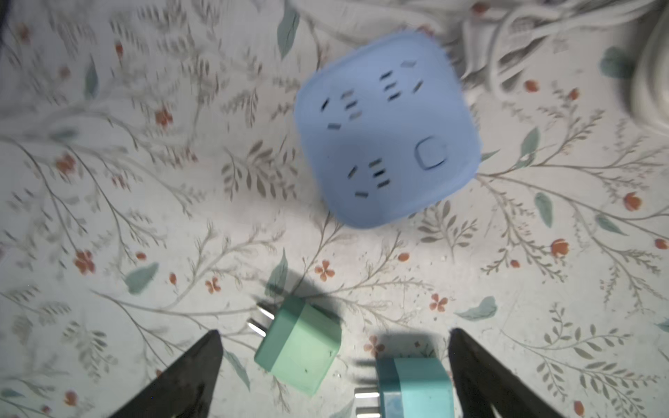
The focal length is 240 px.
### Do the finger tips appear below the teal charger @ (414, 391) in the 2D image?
no

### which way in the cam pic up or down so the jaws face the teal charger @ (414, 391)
down

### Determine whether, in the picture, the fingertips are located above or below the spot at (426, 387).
above

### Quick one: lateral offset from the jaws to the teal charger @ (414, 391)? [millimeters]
48 mm right

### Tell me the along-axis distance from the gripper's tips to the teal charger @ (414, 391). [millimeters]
approximately 17 mm

